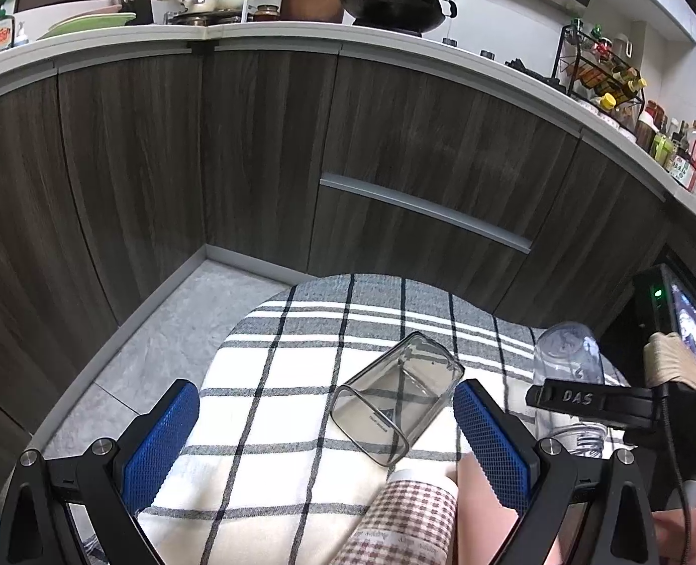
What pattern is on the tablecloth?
Plaid, with dark stripes on white

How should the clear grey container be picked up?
Gently, gripping across its sides

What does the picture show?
A gripper reaches over a cloth-covered table holding a few containers, with dark wood-grain kitchen cabinets and a cluttered counter behind.

Is the point located at (x=394, y=400) less than 610 millimeters away from where the picture was taken? Answer yes or no.
Yes

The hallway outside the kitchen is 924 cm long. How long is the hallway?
924 cm

